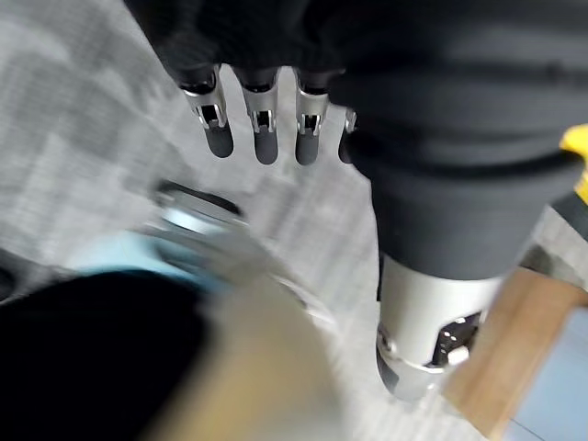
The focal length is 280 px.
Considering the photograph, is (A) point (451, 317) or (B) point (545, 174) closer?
(B) point (545, 174)

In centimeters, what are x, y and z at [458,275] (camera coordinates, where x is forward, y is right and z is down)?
(7.6, 4.3, 1.3)

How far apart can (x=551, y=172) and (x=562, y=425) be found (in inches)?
40.89

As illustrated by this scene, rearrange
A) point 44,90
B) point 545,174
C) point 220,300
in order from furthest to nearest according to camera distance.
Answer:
point 44,90, point 220,300, point 545,174

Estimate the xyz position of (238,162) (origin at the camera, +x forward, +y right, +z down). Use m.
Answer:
(0.589, -0.134, -0.138)

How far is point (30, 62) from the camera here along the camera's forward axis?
44.9 cm

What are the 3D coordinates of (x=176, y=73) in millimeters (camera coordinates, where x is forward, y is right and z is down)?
(115, -51, -63)

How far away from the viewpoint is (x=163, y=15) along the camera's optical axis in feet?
0.262

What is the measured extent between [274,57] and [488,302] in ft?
0.324

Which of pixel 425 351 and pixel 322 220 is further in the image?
pixel 322 220

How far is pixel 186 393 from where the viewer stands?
0.345ft

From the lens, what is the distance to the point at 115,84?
486 millimetres

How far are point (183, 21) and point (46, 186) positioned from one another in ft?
1.901

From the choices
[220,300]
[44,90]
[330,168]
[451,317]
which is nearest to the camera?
[451,317]

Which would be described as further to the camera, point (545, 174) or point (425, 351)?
point (425, 351)

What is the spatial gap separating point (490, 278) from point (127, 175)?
596 millimetres

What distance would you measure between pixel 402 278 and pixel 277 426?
6.8 centimetres

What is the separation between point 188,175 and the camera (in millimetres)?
556

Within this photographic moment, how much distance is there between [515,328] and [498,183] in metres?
1.042

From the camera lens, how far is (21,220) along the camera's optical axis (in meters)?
0.485

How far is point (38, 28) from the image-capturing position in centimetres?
44.3

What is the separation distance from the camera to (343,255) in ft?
2.388

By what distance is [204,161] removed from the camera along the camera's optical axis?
22.17 inches
